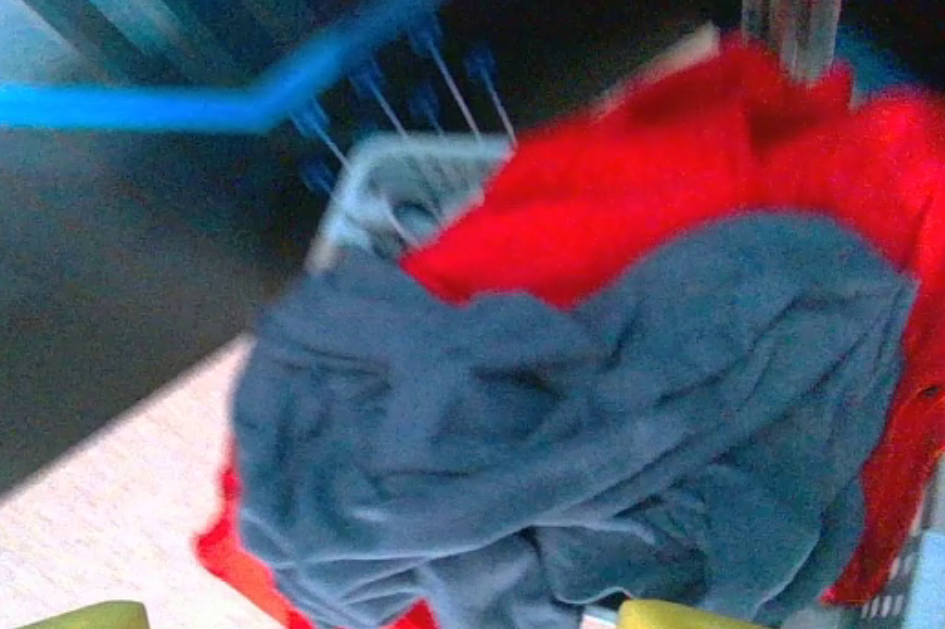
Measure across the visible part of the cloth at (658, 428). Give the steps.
Physical span ≈ 26.0 cm
Edges: (238, 465), (888, 409)
Span in the image = √((888 − 238)² + (465 − 409)²) = 652 px
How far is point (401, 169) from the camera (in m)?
0.393
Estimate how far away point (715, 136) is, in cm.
30.6
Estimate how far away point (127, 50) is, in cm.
31.7
